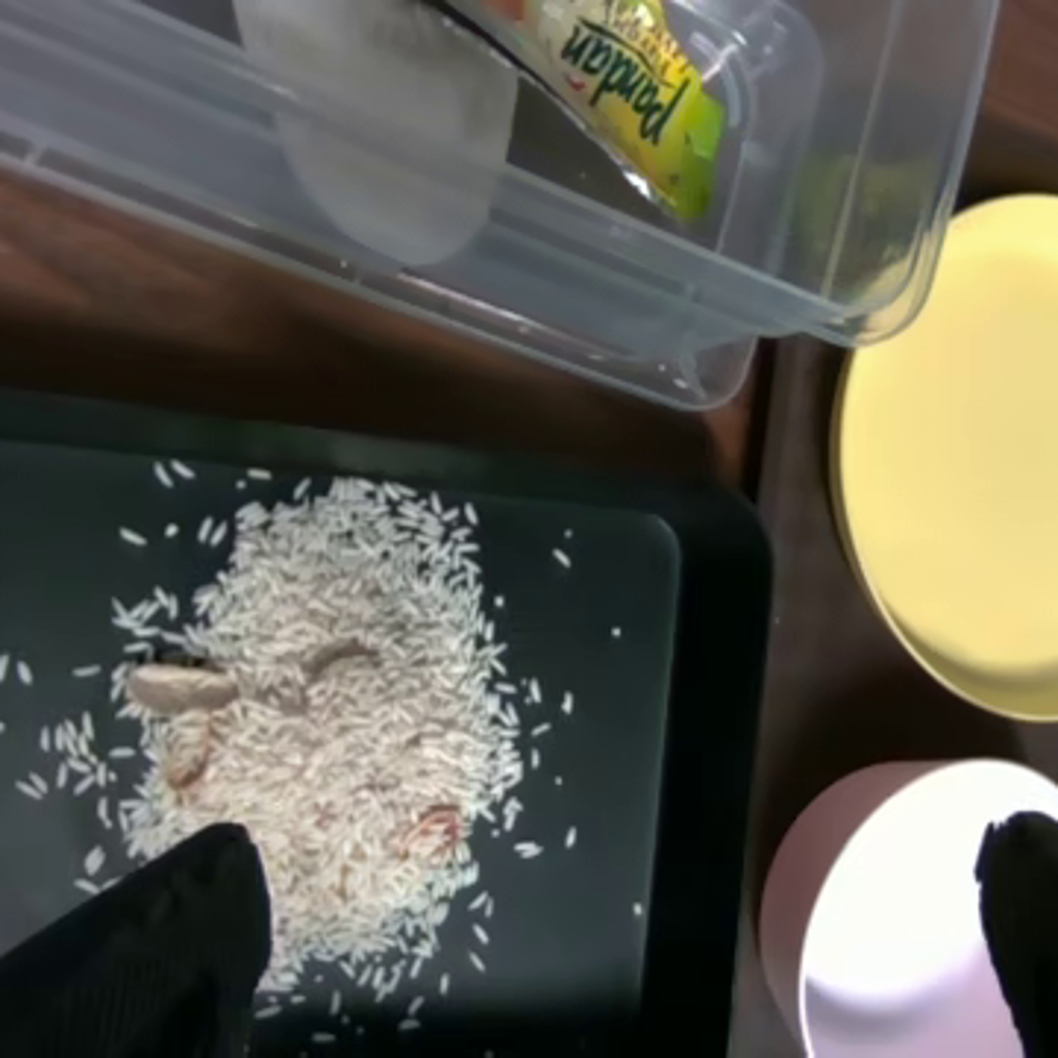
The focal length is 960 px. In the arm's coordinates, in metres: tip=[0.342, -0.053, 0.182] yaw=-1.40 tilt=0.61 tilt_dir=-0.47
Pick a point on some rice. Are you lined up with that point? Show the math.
Rice: at (330, 733)
Where the gripper would land, going straight down: (359, 666)
Gap right in the image ≈ -0.008 m
Gap up in the image ≈ -0.018 m
Image right, in the arm's axes = (cos(yaw), sin(yaw)) = (cos(-1.40), sin(-1.40)) = (0.170, -0.985)
Image up, in the arm's axes = (-sin(yaw), cos(yaw)) = (0.985, 0.170)
Move = gap right × image right + gap up × image up = -0.008 × (0.170, -0.985) + (-0.018) × (0.985, 0.170) = (-0.019, 0.005) m
New position = tip + move = (0.342, -0.053) + (-0.019, 0.005) = (0.323, -0.048) m
Length of the move = √((-0.019)² + 0.005²) = 0.01965 m
Lined up (within 0.02 m)? 0.01965 < 0.02, so yes
